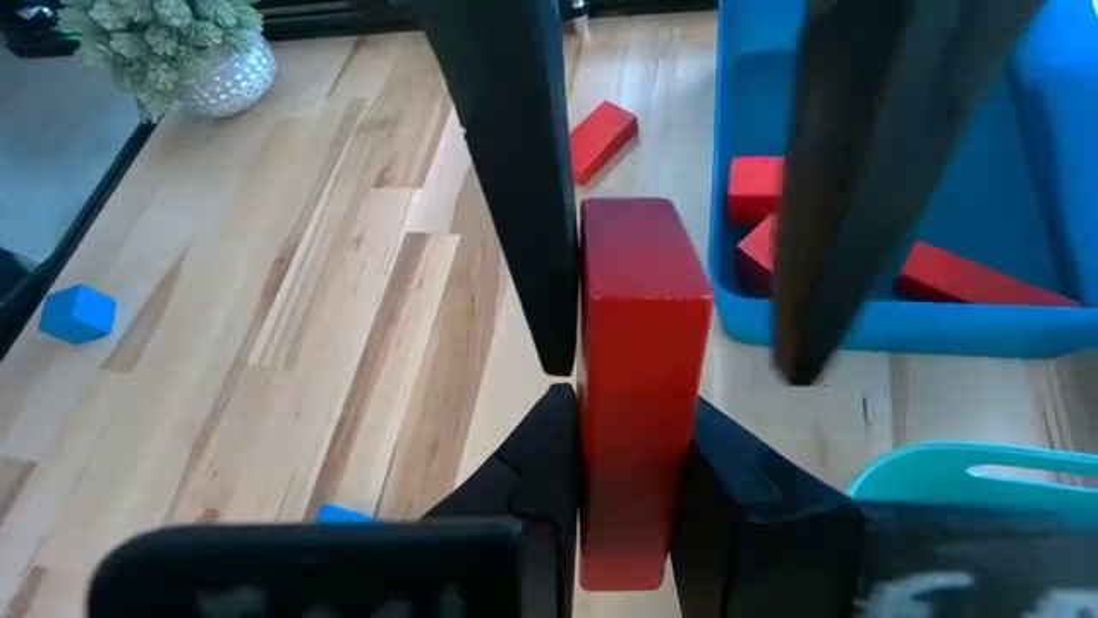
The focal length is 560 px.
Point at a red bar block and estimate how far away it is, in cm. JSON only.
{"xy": [645, 284], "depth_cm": 7.0}
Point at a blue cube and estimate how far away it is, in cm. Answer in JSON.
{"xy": [78, 309], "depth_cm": 40.3}
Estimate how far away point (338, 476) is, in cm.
33.1
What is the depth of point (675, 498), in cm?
7.5
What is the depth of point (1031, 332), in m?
0.241
